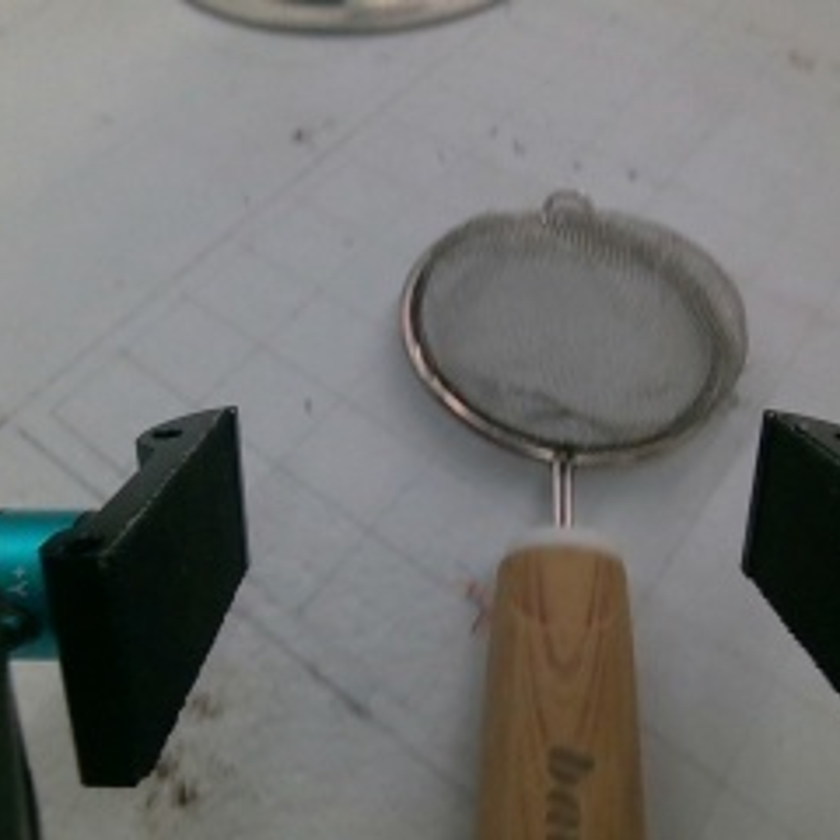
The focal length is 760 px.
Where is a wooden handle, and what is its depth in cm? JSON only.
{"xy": [561, 768], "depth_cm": 10.6}
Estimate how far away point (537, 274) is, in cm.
17.6
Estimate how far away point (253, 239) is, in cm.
18.5
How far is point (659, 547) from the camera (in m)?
0.138
